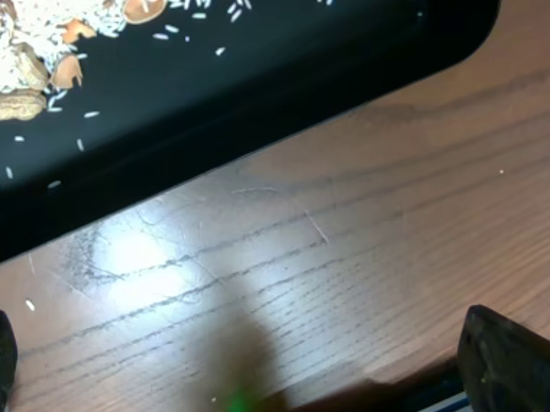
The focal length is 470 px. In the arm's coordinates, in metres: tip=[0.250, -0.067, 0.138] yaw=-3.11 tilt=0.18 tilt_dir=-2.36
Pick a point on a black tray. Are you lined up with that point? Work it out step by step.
Black tray: pixel (194, 107)
Spot straight below the gripper: (192, 181)
Offset right in the picture ≈ 0.004 m
Offset up in the picture ≈ 0.027 m
Picture right, in the arm's axes = (cos(yaw), sin(yaw)) = (cos(-3.11), sin(-3.11)) = (-1.000, -0.032)
Picture up, in the arm's axes = (-sin(yaw), cos(yaw)) = (0.032, -1.000)
Move = offset right * picture right + offset up * picture up = 0.004 * (-1.000, -0.032) + 0.027 * (0.032, -1.000) = (-0.003, -0.027) m
Target = tip + move = (0.250, -0.067) + (-0.003, -0.027) = (0.247, -0.094) m
Length of the move = sqrt((-0.003)^2 + (-0.027)^2) = 0.027 m
Lined up (within 0.02 m)? 0.027 >= 0.02, so no
